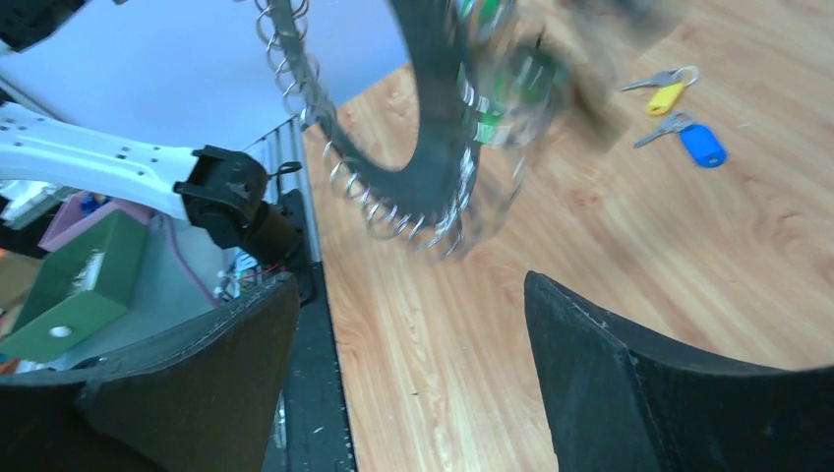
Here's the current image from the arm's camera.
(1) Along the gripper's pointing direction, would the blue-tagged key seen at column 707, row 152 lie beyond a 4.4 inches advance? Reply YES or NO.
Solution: YES
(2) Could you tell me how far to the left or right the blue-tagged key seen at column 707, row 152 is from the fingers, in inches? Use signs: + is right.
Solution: 9.7
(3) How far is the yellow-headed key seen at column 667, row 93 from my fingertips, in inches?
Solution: 14.9
